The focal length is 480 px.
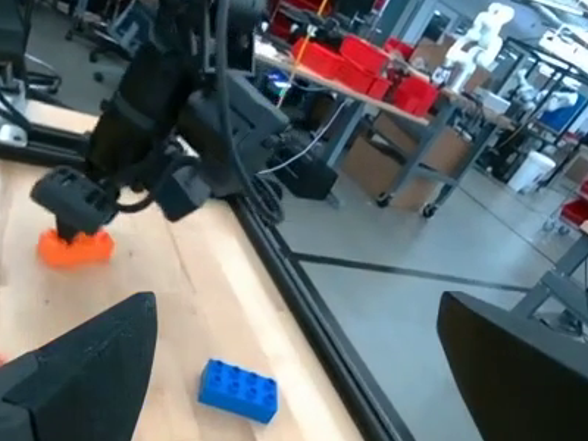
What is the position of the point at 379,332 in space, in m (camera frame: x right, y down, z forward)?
(0.393, 0.523, 2.234)

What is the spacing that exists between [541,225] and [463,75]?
8.649 feet

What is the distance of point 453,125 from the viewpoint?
12.064 feet

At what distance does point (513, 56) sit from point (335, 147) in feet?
9.524

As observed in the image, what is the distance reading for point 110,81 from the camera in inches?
124.48

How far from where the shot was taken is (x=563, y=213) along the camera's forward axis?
5231 millimetres

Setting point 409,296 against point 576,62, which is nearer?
point 409,296

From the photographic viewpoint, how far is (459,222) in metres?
4.368

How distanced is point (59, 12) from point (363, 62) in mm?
2578

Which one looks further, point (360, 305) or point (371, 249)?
point (371, 249)

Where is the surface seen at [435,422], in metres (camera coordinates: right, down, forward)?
(0.548, 0.789, 1.880)

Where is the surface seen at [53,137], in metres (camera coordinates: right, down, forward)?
(-0.302, -0.104, 0.569)

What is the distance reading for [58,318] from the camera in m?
0.371

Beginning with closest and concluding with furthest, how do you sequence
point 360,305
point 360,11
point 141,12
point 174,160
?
point 141,12 < point 174,160 < point 360,305 < point 360,11

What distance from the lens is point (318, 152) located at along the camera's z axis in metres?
3.527

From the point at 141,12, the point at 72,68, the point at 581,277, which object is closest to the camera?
the point at 141,12

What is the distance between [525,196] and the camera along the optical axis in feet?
17.996

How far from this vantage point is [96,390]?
71mm

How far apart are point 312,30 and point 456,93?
1.185m

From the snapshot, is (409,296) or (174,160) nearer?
(174,160)

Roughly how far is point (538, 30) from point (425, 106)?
2876 millimetres

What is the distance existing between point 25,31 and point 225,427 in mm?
432

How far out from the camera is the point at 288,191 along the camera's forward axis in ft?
10.322
